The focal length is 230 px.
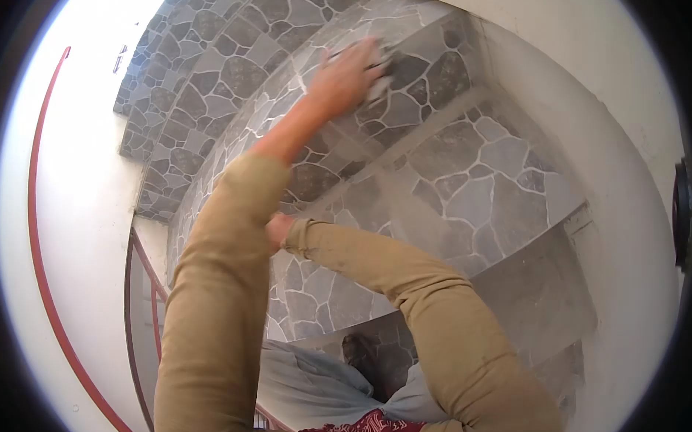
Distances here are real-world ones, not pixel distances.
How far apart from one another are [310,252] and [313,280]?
262 mm

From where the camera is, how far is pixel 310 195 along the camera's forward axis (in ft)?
1.969

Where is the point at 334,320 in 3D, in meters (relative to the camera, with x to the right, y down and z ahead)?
(-0.028, 0.247, 0.501)

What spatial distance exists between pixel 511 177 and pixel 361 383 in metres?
0.602

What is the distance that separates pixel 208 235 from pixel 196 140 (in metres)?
0.653

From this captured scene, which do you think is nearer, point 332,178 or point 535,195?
point 535,195

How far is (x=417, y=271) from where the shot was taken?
25.8cm

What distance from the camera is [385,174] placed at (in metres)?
0.522

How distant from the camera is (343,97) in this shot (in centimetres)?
30.4

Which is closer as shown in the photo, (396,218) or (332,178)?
(396,218)

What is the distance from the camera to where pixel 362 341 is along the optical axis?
653 millimetres

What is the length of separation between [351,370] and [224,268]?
1.554ft

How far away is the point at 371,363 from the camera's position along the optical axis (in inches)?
23.43

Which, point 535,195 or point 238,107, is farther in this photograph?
point 238,107

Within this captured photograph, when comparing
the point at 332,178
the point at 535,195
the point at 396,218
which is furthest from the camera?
the point at 332,178

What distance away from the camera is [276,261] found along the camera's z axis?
678 mm

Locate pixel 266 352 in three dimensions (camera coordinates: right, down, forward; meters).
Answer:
(-0.155, 0.269, 0.370)

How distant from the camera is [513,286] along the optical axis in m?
0.460

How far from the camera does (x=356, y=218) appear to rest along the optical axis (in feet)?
1.778

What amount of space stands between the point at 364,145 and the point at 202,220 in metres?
0.376

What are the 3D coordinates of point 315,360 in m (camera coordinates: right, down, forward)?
(-0.073, 0.353, 0.471)

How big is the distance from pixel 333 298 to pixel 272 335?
0.913 ft

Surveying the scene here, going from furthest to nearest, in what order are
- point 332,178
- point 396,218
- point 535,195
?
point 332,178, point 396,218, point 535,195
